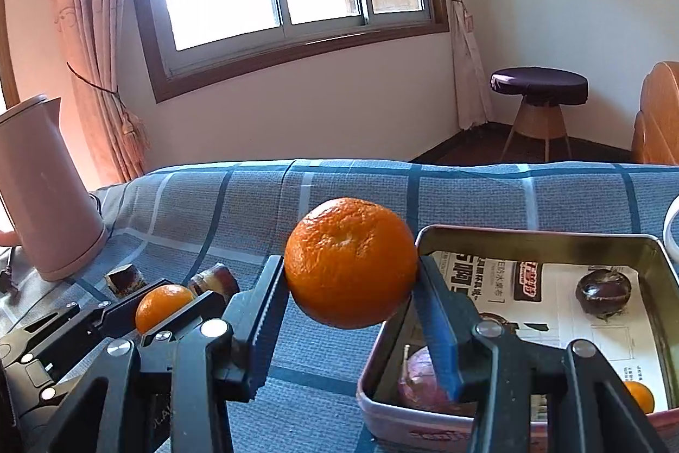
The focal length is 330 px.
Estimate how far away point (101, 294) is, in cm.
27.3
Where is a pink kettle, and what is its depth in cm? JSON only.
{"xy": [71, 231], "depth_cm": 32.4}
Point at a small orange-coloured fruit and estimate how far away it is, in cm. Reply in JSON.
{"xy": [165, 300], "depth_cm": 14.6}
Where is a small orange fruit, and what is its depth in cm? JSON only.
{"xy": [351, 253], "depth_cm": 9.9}
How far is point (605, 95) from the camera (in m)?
1.70
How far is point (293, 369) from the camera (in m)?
0.20
